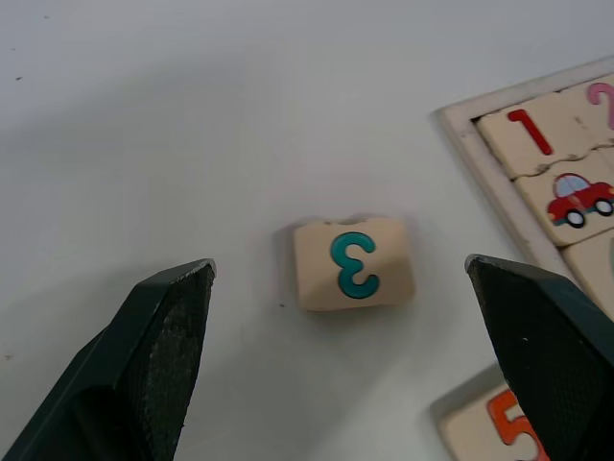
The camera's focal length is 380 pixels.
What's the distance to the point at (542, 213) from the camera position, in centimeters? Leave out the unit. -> 12.8
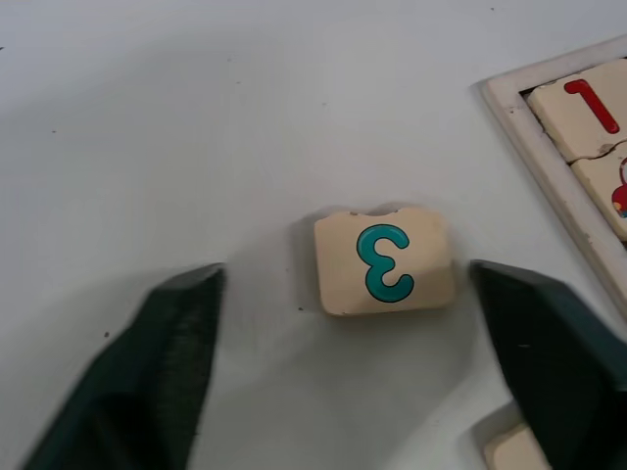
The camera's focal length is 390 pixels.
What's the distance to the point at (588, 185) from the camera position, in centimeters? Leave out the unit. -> 11.3
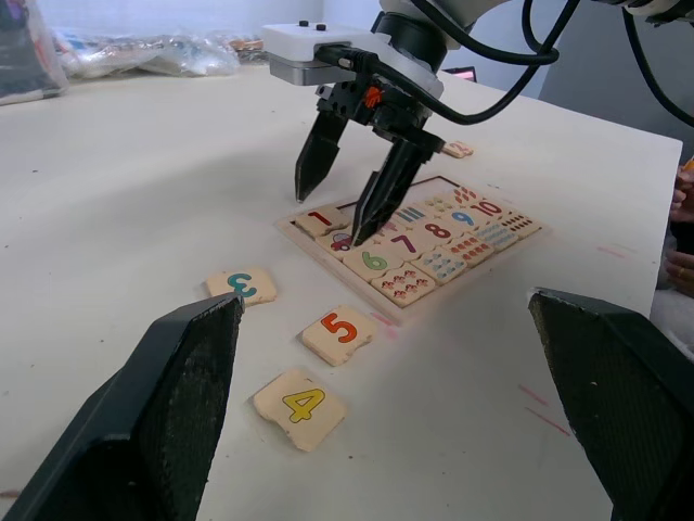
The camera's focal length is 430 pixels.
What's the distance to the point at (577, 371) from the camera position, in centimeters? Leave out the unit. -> 8.3
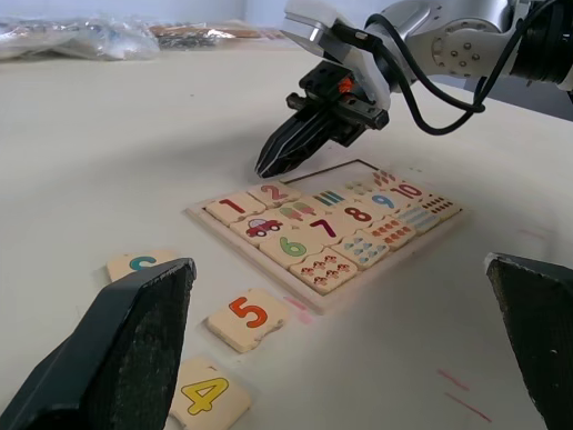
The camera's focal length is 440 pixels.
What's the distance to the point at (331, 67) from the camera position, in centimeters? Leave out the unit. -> 33.6
